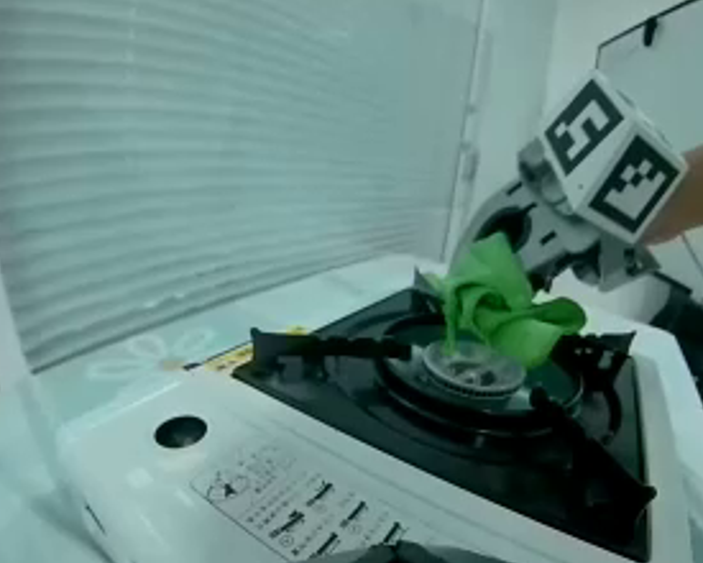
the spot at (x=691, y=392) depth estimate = 37.2 centimeters
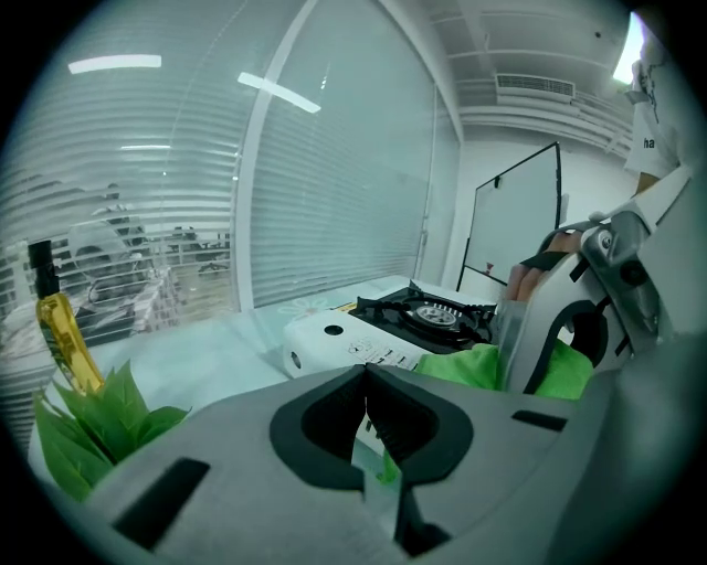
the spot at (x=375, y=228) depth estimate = 71.5 centimeters
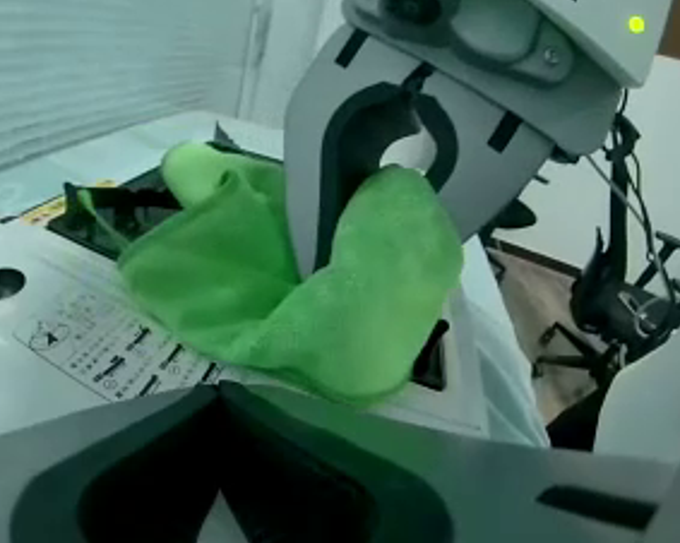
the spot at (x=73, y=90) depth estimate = 39.5 centimeters
